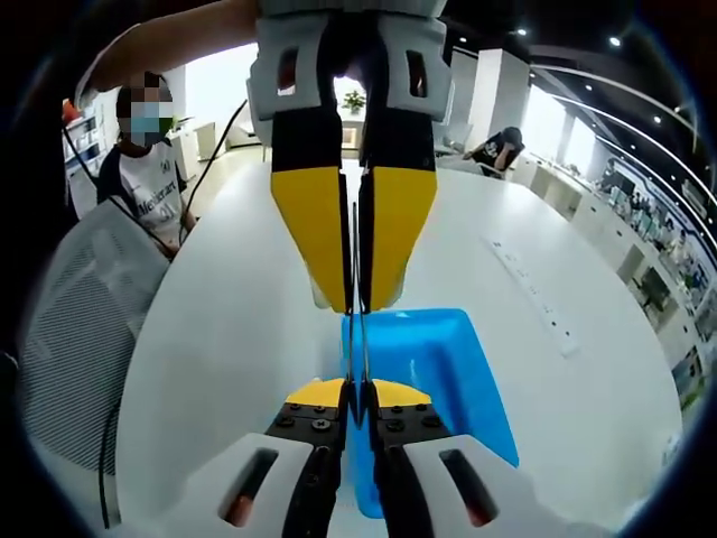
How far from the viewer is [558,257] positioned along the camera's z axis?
42.7 centimetres

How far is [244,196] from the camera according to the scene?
48.2 centimetres

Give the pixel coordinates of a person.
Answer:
[140, 168]

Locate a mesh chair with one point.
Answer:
(78, 325)

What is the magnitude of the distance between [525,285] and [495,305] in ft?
0.336

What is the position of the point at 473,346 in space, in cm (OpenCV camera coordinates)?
(10.4, 6.7, 19.4)

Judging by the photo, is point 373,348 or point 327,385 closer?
point 327,385

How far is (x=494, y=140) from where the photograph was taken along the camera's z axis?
5.659ft

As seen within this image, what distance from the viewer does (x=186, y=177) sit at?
7.925 ft

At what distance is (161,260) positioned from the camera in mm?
279

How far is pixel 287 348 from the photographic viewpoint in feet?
0.751

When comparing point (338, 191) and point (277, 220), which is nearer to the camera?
point (338, 191)

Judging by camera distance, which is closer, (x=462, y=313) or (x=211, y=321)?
(x=462, y=313)

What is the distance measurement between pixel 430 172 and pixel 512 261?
0.413m

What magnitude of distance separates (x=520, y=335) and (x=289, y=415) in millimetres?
307

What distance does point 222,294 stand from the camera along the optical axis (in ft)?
0.885

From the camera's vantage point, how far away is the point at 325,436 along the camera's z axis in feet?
0.203

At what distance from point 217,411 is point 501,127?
455.3 centimetres

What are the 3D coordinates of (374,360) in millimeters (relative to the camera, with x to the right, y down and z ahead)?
(14, 86, 225)
